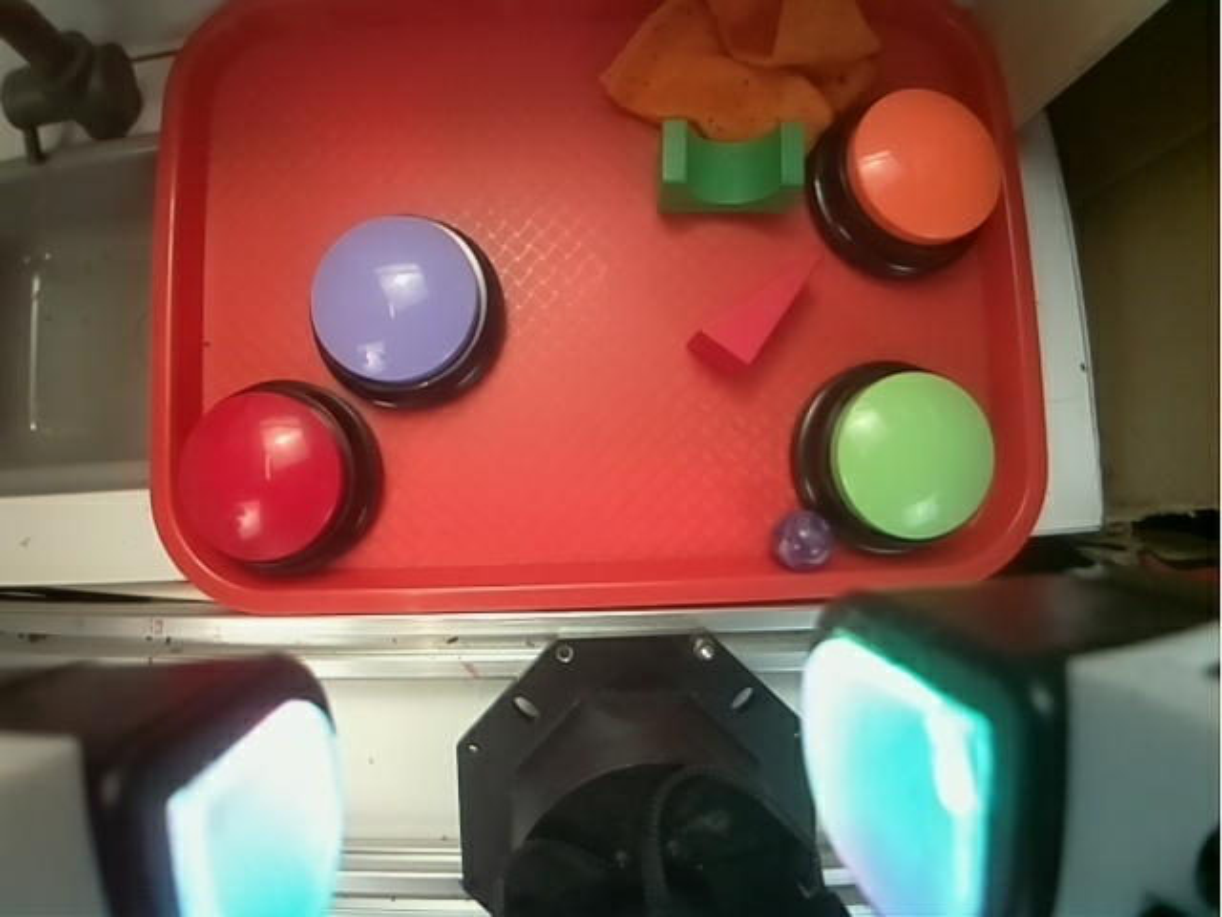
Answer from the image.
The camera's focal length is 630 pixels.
[request] Pulling a string tight with the green arch block at [732, 169] as the anchor and the orange button at [927, 169] as the far end, which way does it stretch in the image, left or right?
[reply] right
[request] Which border of the image, right or left, is nearer to the green button at [909, 453]?
[reply] right
[request] For a person facing the camera, which one is on their left, the lavender-blue button at [401, 302] or the orange button at [927, 169]?
[reply] the orange button
[request] If the small matte red wedge block at [751, 319] were pushed sideways until it fit snugly against the lavender-blue button at [401, 302], which way would it travel in the photo, left or right?
[reply] left
